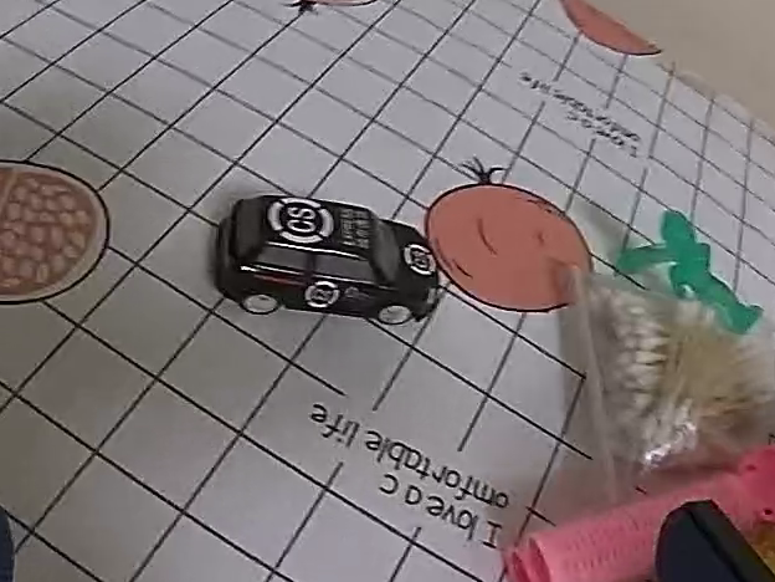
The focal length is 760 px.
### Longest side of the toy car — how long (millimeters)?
Approximately 71 millimeters

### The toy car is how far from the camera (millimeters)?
Approximately 223 millimeters

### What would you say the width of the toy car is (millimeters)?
Approximately 34 millimeters

